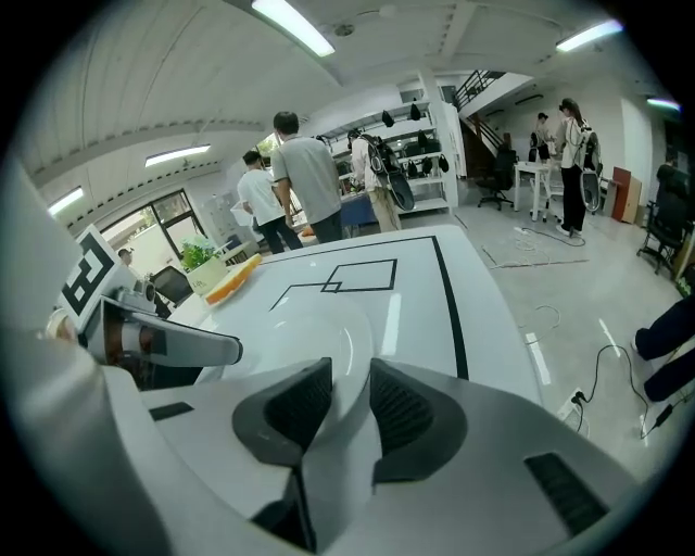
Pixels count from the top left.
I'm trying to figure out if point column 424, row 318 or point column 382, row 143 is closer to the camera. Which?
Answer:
point column 424, row 318
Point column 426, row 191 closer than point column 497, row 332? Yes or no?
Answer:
no
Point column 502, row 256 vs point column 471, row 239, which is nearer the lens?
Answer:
point column 502, row 256
